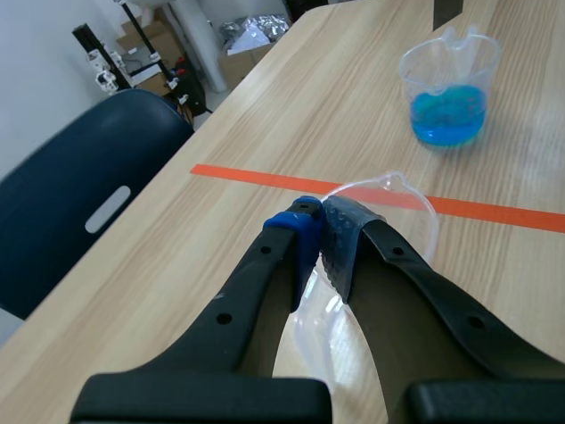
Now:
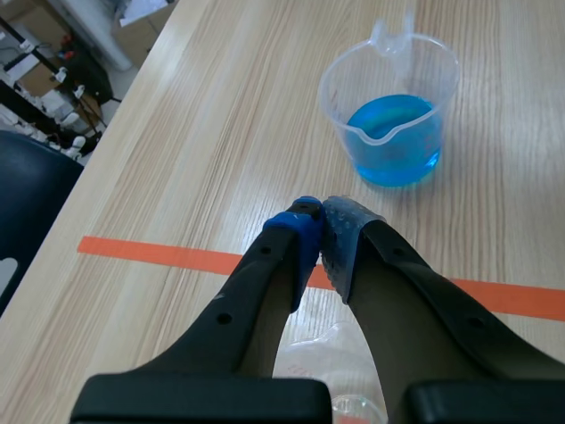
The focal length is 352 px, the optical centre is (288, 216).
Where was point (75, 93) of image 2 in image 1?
[179, 99]
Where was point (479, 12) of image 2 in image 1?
[534, 42]
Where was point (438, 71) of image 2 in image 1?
[486, 61]
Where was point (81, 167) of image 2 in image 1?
[193, 131]
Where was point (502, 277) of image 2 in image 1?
[514, 204]
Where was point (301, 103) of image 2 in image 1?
[380, 93]
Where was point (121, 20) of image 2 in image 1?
[228, 51]
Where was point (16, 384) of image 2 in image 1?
[135, 245]
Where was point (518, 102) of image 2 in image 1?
[552, 100]
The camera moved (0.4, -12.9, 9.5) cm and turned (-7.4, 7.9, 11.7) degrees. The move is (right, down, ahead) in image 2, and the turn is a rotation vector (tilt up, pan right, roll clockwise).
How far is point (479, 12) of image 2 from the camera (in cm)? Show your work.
Same point in image 1: (534, 42)
Lens distortion: small
Corrected for the turn = (534, 42) rotated by (7.4, -7.9, -11.7) degrees = (441, -45)
Parallax in y = -45 − 12 = -57 px
Pixels from centre = -45 − 216 = -261 px
Depth = (focal length × move down − pixels from centre × move ahead) / parallax = (352 × (-12.9) − (-261) × 9.5) / (-57) = (-4540.8 − (-2479.5)) / (-57) = -2061.3 / (-57) = 36.2 cm
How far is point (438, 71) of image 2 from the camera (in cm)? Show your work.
Same point in image 1: (486, 61)
Lens distortion: small
Corrected for the turn = (486, 61) rotated by (7.4, -7.9, -11.7) degrees = (399, -19)
Parallax in y = -19 − 71 = -90 px
Pixels from centre = -19 − 216 = -235 px
Depth = (focal length × move down − pixels from centre × move ahead) / parallax = (352 × (-12.9) − (-235) × 9.5) / (-90) = (-4540.8 − (-2232.5)) / (-90) = -2308.3 / (-90) = 25.6 cm
